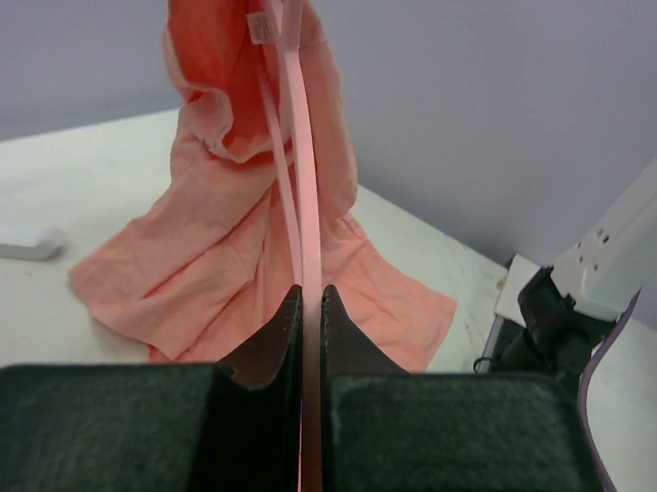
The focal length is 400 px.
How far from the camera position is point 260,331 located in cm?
10.4

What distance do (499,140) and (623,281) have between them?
0.383 m

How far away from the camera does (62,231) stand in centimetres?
43.7

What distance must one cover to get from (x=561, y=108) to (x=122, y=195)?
2.158 ft

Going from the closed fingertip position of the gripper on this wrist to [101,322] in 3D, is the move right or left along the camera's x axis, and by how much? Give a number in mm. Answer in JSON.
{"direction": "left", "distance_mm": 222}

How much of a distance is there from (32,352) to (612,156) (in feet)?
2.518

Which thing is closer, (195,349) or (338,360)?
(338,360)

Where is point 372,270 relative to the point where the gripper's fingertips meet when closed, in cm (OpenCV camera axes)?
(6.0, 0.5, 41.4)

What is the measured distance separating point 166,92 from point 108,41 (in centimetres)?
15.8

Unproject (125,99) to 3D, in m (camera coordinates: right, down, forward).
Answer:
(-0.388, -0.277, 0.734)

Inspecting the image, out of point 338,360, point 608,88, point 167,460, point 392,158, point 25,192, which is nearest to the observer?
point 167,460

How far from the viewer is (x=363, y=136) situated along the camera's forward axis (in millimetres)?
787

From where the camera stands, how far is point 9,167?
20.56 inches

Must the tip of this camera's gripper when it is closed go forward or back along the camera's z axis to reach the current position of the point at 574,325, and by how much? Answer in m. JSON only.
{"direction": "forward", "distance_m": 0.231}

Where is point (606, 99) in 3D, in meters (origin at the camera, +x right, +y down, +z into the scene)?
(0.395, -0.218, 0.577)

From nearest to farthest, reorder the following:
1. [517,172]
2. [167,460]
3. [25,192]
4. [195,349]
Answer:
[167,460], [195,349], [25,192], [517,172]

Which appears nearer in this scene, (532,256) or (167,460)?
(167,460)

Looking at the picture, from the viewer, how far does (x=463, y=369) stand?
487 millimetres

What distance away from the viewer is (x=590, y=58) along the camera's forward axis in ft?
1.860

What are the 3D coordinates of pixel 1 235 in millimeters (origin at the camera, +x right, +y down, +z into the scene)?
(-346, -14, 411)

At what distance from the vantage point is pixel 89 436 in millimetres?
31

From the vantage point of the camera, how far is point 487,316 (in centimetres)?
58.2

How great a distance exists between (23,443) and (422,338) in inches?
19.41

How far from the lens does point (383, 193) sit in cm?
81.2

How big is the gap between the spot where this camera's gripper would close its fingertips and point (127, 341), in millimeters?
311

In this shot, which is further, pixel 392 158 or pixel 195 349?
pixel 392 158

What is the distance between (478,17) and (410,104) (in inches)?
6.59
